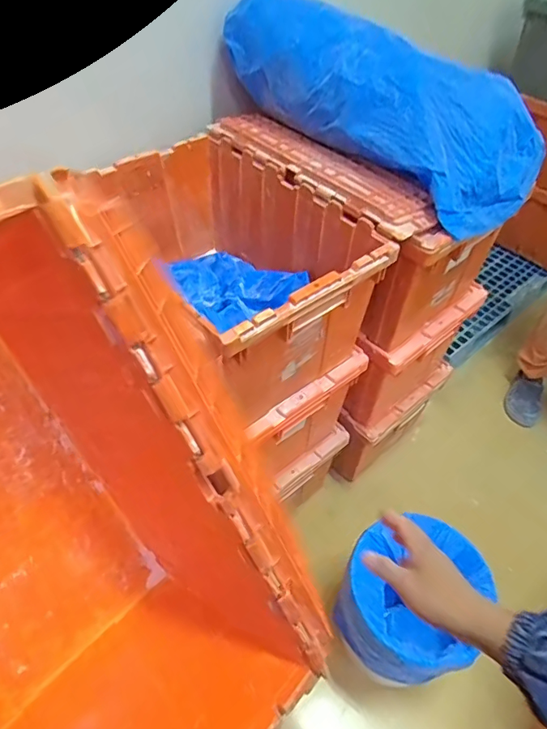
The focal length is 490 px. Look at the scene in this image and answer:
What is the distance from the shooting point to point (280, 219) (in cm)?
112.1

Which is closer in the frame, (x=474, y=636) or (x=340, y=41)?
(x=474, y=636)

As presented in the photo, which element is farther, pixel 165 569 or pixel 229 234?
pixel 229 234

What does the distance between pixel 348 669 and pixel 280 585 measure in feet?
3.00

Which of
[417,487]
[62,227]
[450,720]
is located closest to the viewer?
[62,227]

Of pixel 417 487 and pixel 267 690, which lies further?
pixel 417 487

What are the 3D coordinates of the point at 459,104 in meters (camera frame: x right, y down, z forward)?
(0.356, -0.498, 0.926)

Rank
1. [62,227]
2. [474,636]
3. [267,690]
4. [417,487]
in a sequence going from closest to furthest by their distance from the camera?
[62,227] < [474,636] < [267,690] < [417,487]

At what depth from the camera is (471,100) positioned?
0.93 m

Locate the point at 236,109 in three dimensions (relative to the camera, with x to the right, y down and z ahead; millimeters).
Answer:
(-96, -658, 1258)

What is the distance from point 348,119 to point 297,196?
0.575 feet

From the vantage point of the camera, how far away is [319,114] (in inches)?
39.59

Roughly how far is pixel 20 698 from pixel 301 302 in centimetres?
68.4

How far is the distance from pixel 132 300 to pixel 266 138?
2.761 feet

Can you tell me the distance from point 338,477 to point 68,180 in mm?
1415

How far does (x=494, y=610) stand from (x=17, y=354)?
617 mm

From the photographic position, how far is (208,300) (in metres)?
1.16

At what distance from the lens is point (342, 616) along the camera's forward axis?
1184 millimetres

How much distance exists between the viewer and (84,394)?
2.251ft

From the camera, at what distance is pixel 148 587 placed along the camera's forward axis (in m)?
0.77

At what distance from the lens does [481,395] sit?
1.79m

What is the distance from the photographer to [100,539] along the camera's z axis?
723mm

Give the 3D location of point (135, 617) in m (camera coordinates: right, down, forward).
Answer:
(-0.205, 0.378, 0.731)
